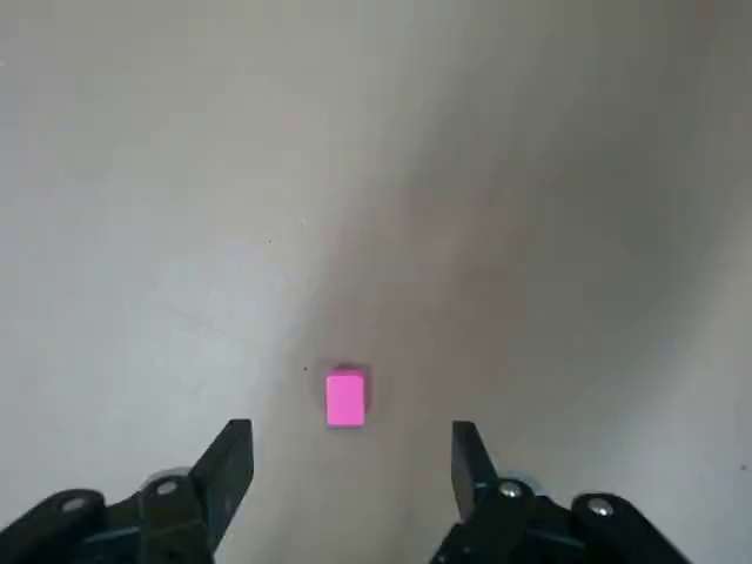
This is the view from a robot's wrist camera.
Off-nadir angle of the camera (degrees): 6°
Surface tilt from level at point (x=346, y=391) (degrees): 2°
